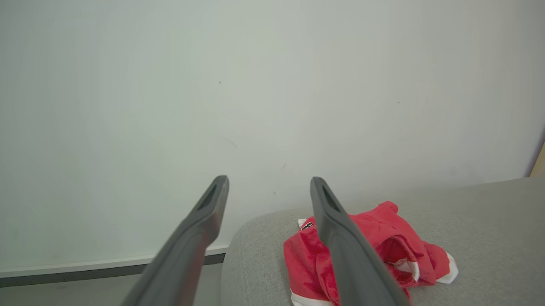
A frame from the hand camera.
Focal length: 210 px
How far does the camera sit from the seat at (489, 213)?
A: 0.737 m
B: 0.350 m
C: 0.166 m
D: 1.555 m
B
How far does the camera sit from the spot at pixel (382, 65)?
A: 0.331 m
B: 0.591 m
B
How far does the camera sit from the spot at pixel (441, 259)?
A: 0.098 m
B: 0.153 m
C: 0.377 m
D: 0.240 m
D
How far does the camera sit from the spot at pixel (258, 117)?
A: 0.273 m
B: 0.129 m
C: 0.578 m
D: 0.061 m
C
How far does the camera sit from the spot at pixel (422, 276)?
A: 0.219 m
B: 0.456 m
A
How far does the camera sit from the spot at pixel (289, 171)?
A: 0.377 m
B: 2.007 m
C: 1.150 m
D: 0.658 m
D
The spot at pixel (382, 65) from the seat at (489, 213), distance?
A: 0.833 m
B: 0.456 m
B
